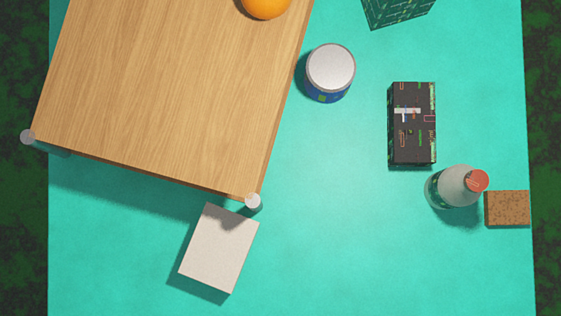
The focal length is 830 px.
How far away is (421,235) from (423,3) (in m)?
0.36

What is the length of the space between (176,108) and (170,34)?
0.10m

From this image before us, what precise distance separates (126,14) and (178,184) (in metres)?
0.30

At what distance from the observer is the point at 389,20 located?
1289mm

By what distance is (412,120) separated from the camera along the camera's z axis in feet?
4.06

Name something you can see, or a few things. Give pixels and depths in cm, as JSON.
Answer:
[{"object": "can", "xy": [329, 73], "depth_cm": 121.0}, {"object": "box", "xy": [219, 247], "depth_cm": 122.9}]

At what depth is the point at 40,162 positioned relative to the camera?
6.537ft

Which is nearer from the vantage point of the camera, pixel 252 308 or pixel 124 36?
pixel 124 36

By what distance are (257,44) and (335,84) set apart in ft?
0.48

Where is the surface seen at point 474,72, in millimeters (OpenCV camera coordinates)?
(308, -136, 1322)

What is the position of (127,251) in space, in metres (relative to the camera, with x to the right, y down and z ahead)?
(-0.238, 0.145, 1.294)

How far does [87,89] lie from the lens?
1.12 meters

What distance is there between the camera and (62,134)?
3.651ft

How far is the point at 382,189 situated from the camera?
1.30m

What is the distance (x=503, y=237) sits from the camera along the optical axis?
1297 millimetres

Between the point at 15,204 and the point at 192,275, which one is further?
the point at 15,204

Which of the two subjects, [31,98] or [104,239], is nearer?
[104,239]

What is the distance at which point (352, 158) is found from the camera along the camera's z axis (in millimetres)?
1308
